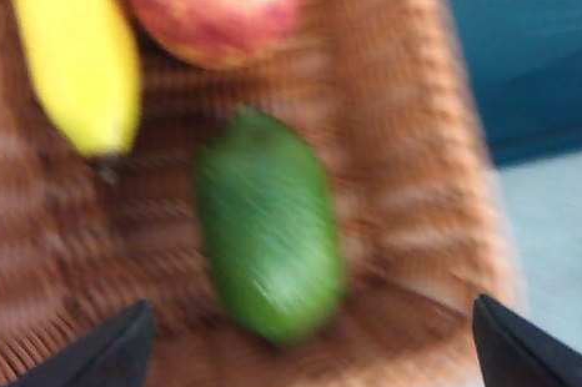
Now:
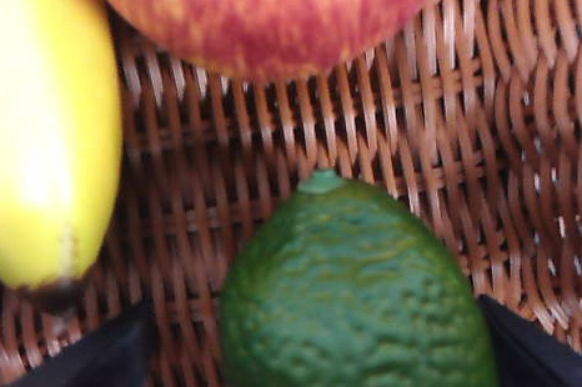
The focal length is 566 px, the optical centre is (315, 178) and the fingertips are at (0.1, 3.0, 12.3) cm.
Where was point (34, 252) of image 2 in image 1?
[100, 135]
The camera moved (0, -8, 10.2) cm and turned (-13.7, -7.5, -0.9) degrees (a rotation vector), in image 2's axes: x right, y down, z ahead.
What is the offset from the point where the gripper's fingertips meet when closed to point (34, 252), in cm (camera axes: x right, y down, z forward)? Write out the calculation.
Match in image 1: (100, 135)
Lens distortion: small
With the camera's turn undone = (100, 135) rotated by (13.7, 7.5, 0.9) degrees = (175, -5)
Parallax in y = -5 - 252 = -257 px
Pixels from centre = -5 - 178 = -183 px
Depth = (focal length · move down - pixels from centre · move ahead) / parallax = (566 · (-8) - (-183) · 10.2) / (-257) = (-4528 - (-1866.6)) / (-257) = -2661.4 / (-257) = 10.4 cm
Right of the camera = (x - centre x) · depth / focal length = (34 - 315) · 10.4 / 566 = -5.2 cm
Down from the camera = (y - centre y) · depth / focal length = (252 - 178) · 10.4 / 566 = 1.4 cm
Offset = (right, down, depth) - fingertips = (-5.2, 1.4, 10.4) - (0.1, 3.0, 12.3) = (-5.3, -1.6, -1.9) cm
Between the fingers? no
